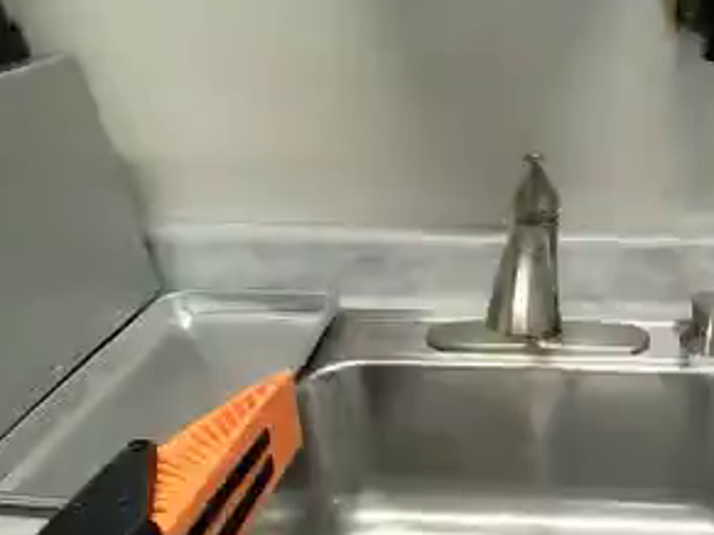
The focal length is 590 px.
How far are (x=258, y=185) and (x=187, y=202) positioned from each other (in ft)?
0.317

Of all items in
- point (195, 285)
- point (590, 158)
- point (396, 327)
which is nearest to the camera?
point (590, 158)

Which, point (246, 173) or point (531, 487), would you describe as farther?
point (246, 173)

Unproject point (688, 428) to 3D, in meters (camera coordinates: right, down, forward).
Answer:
(0.339, 0.171, 0.543)

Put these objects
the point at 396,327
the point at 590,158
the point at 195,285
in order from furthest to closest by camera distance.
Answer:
the point at 195,285
the point at 396,327
the point at 590,158

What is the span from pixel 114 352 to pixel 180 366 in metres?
0.070

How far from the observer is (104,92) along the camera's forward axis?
29.30 inches

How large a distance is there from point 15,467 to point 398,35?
521 mm

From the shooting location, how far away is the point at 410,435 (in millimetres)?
656

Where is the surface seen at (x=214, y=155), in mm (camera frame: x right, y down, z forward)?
(-157, -130, 745)

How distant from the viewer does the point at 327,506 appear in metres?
0.664

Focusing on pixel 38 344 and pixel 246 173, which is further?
pixel 246 173

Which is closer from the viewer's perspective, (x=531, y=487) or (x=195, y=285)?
(x=531, y=487)

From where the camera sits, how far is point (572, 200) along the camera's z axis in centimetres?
63.6

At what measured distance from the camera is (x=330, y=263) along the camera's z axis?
743mm

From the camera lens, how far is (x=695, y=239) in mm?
593

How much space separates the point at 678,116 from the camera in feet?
1.807

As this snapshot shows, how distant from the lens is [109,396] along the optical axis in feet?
2.187

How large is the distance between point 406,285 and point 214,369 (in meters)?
0.224

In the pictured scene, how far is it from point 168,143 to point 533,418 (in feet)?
1.719

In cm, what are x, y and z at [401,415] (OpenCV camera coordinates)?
(5.0, 16.3, 65.1)

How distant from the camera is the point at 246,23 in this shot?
65.4 cm

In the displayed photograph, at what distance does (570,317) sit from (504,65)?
29.2 centimetres
